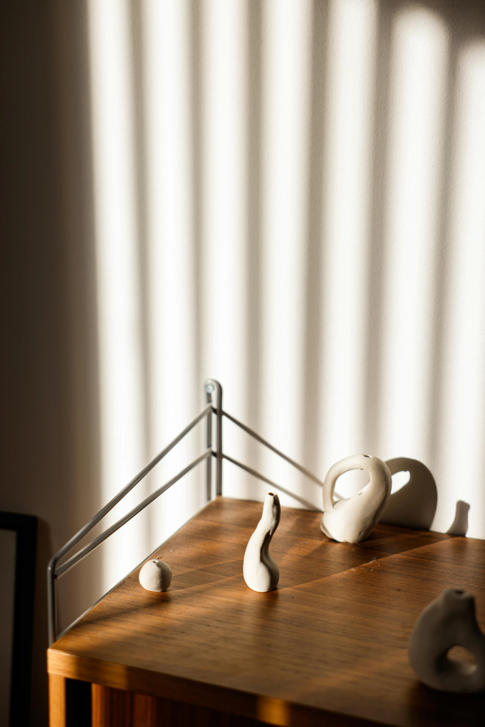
Does pixel <214, 263> appear closer to the camera than the tall curved clay sculpture near <259, 549> in this picture? True or false?
Answer: False.
What is the depth value of pixel <12, 440>? (in cm) A rough figure will do. Write numbers in words.
Answer: One hundred forty-seven centimetres.
Does pixel <4, 248> sit beyond the 90 centimetres mark from the camera? True or false?
Answer: True.
What's the camera depth reading for pixel <83, 324>? (in cm) A rough figure will do. Write numbers in words.
Answer: One hundred forty centimetres.
Pixel <214, 263> to pixel <12, 440>, how far? (in cm) A rough figure will do. Write numbers in words.
Answer: Forty-three centimetres.
